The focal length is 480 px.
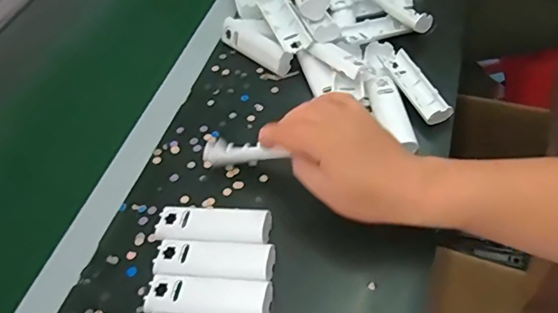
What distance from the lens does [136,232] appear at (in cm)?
45.9

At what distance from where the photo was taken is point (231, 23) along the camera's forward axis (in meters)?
0.604

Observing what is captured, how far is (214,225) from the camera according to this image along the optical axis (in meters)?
0.437

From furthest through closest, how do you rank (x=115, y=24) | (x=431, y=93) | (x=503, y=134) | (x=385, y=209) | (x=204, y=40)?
1. (x=503, y=134)
2. (x=115, y=24)
3. (x=204, y=40)
4. (x=431, y=93)
5. (x=385, y=209)

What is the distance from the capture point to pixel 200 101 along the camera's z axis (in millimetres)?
561

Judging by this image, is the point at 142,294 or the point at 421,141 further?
the point at 421,141

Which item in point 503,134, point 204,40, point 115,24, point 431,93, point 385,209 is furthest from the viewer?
point 503,134

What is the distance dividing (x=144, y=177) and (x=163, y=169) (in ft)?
0.067

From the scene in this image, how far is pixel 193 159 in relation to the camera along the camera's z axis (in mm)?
506

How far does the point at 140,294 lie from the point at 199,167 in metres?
0.139

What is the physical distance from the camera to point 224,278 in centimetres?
40.2

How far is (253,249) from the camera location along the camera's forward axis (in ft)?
1.356

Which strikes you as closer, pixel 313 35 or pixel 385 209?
pixel 385 209

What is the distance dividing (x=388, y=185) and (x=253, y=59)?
0.288m

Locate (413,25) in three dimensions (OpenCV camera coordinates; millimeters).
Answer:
(159, -155, 556)

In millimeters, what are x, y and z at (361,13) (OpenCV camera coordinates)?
(108, -186, 618)

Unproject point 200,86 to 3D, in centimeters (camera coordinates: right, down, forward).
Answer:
(-9.2, -8.3, 57.8)

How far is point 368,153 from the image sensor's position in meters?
0.371

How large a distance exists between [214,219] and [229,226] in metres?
0.016

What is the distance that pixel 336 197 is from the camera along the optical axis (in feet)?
1.247

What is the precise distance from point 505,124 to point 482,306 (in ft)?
1.275

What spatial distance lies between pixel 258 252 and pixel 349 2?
348 millimetres

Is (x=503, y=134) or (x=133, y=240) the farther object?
(x=503, y=134)
